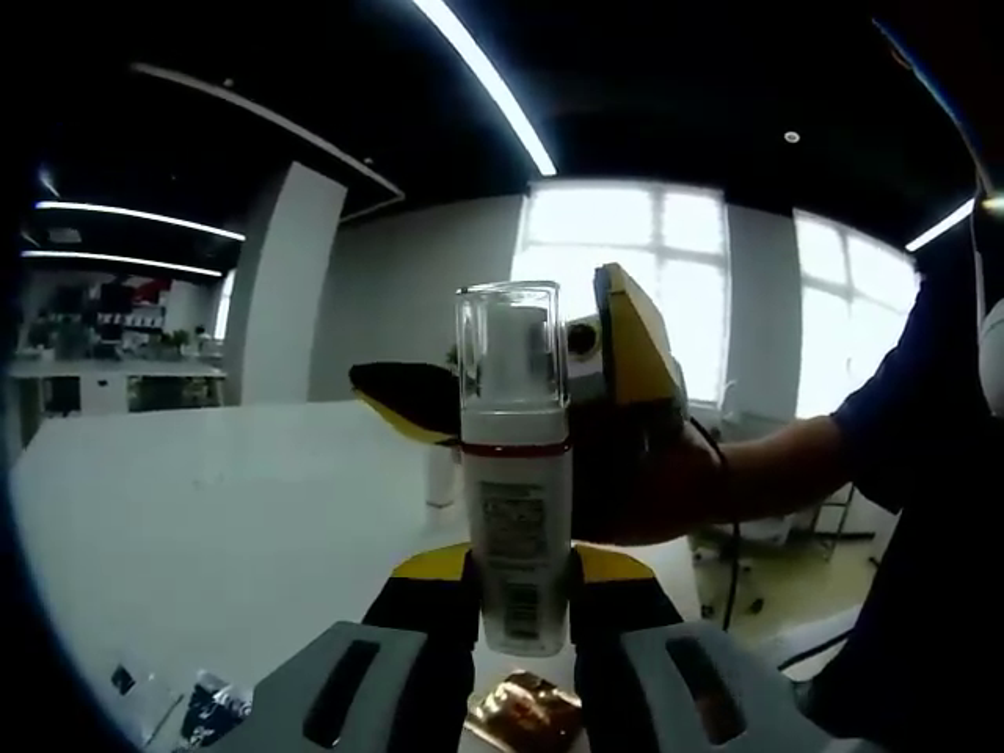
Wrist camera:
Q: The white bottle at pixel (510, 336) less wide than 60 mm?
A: Yes.
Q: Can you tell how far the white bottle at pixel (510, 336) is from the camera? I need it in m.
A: Approximately 0.080 m.
